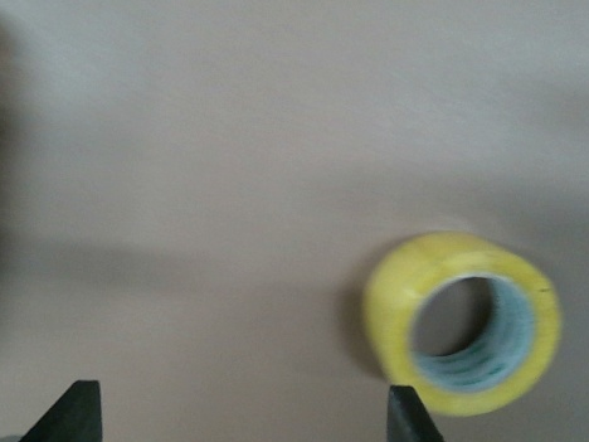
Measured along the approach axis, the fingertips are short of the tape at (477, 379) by 15 cm.
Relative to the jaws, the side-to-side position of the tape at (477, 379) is 14 cm right.
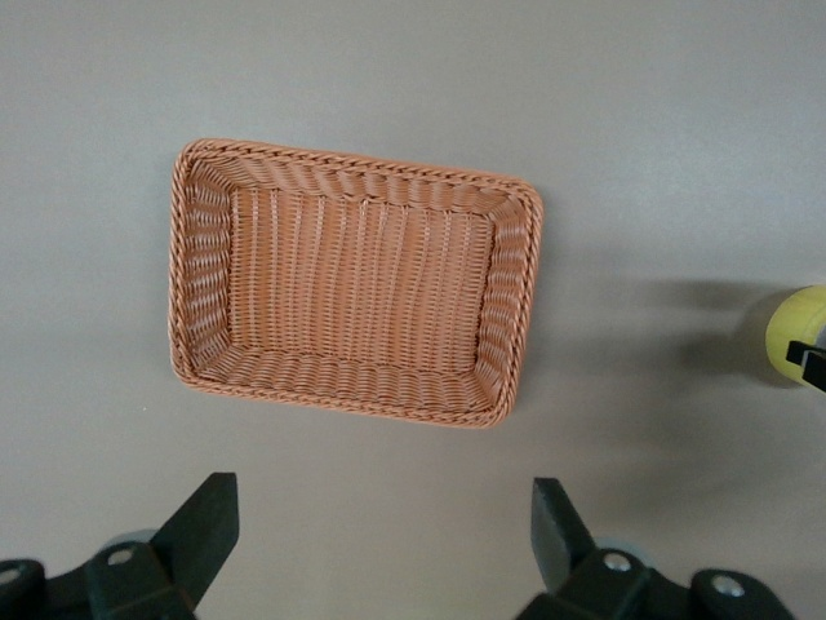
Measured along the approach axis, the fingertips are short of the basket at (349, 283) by 38 cm.
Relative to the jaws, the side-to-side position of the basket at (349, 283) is 6 cm left.
